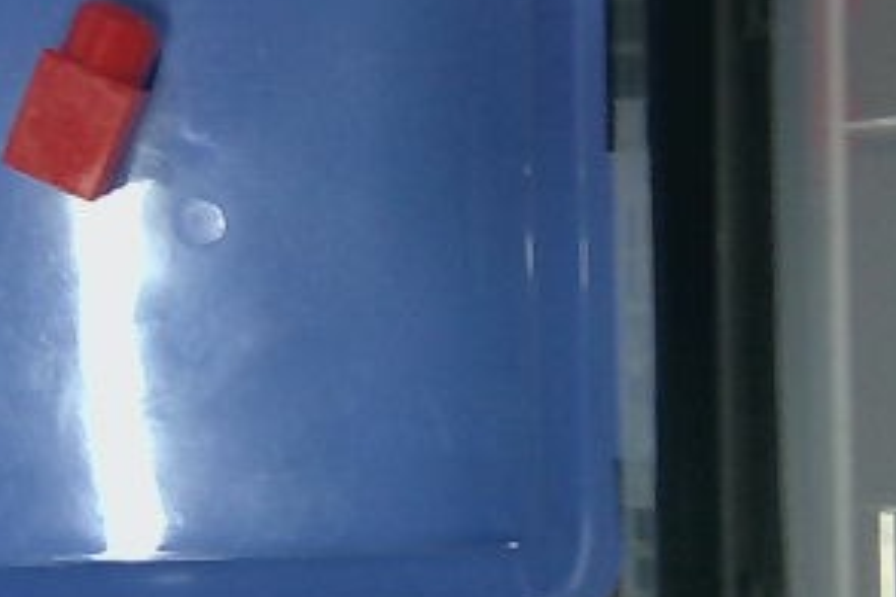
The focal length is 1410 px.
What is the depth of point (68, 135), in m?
0.428
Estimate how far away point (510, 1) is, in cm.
44.6
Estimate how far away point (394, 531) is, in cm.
47.9
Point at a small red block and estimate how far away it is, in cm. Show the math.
Position in the image: (86, 95)
Edges: (52, 183), (119, 7)
Size in the image = sqrt((119 - 52)**2 + (183 - 7)**2) = 188 px
Physical size ~ 5.8 cm
Distance from the camera = focal length * physical size / size in the image = 1410 * 5.8 / 188 = 43.5 cm
